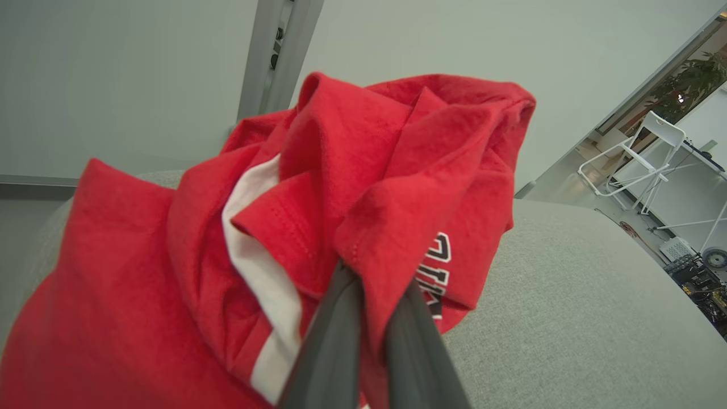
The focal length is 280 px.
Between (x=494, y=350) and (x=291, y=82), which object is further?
(x=291, y=82)

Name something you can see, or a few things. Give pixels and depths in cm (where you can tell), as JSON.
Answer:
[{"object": "green plant", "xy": [687, 80]}, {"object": "white folding chair", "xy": [664, 130], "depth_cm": 209.8}, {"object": "clothing", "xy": [341, 187]}]

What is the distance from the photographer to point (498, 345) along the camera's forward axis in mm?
227

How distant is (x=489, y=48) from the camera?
535mm

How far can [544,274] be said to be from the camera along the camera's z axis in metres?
0.336

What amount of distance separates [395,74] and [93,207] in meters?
0.501

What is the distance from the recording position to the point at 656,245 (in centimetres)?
230.5

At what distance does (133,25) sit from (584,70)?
35.92 inches

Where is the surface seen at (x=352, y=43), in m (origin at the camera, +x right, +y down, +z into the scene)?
(-0.016, -0.259, 0.446)

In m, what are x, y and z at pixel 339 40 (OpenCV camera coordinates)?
(-0.037, -0.258, 0.435)

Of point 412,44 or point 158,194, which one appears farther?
point 412,44

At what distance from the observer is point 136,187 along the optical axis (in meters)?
0.111

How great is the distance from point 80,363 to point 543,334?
32.7 cm

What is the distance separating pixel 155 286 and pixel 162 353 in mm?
25

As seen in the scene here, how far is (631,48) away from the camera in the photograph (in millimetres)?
665

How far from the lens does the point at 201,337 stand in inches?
4.18

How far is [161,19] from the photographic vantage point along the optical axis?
1.113 feet
